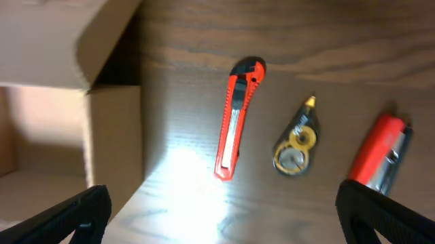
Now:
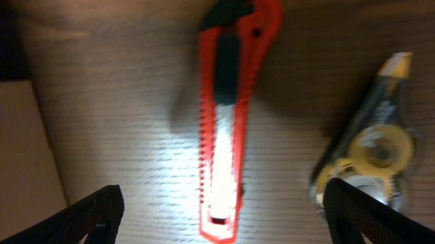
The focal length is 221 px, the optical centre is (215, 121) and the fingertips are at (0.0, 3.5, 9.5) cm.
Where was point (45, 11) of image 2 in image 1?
[155, 54]
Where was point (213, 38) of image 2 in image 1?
[234, 79]
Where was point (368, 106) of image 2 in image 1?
[298, 117]
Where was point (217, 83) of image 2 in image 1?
[234, 99]
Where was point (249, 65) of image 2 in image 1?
[249, 93]
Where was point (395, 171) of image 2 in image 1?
[308, 147]
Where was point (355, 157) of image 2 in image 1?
[291, 140]
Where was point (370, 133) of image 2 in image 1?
[298, 129]
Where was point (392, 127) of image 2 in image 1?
[307, 127]
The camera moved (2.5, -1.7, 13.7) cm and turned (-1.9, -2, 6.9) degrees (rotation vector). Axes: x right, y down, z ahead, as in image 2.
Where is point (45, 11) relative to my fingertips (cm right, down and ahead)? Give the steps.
Same point in image 1: (155, 54)
Lens distortion: small
Without the rotation = (155, 54) rotated by (1.9, 2, -6.9) degrees = (155, 54)
Parallax in x = 155 − 45 = 110 px
Pixels from centre = 155 − 215 = -60 px
Depth = (focal length × move right − pixels from centre × move ahead) ÷ parallax = (221 × 2.5 − (-60) × 13.7) ÷ 110 = (552.5 − (-822)) ÷ 110 = 1374.5 ÷ 110 = 12.5 cm
Right of the camera = (x − centre x) × depth ÷ focal length = (45 − 215) × 12.5 ÷ 221 = -9.6 cm
Down from the camera = (y − centre y) × depth ÷ focal length = (11 − 121) × 12.5 ÷ 221 = -6.2 cm
Offset = (right, down, depth) − fingertips = (-9.6, -6.2, 12.5) − (0.0, 3.5, 9.5) = (-9.6, -9.7, 3.0) cm
Between the fingers? no
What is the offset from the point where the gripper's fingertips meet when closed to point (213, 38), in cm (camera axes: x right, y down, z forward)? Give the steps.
Same point in image 1: (234, 79)
Lens distortion: small
Without the rotation = (234, 79) rotated by (1.9, 2, -6.9) degrees = (236, 69)
Parallax in y = 69 − 38 = 31 px
Pixels from centre = 69 − 121 = -52 px
Depth = (focal length × move down − pixels from centre × move ahead) ÷ parallax = (221 × (-1.7) − (-52) × 13.7) ÷ 31 = (-375.7 − (-712.4)) ÷ 31 = 336.7 ÷ 31 = 10.9 cm
Right of the camera = (x − centre x) × depth ÷ focal length = (213 − 215) × 10.9 ÷ 221 = -0.1 cm
Down from the camera = (y − centre y) × depth ÷ focal length = (38 − 121) × 10.9 ÷ 221 = -4.1 cm
Offset = (right, down, depth) − fingertips = (-0.1, -4.1, 10.9) − (0.0, 3.5, 9.5) = (-0.1, -7.6, 1.4) cm
Between the fingers? no
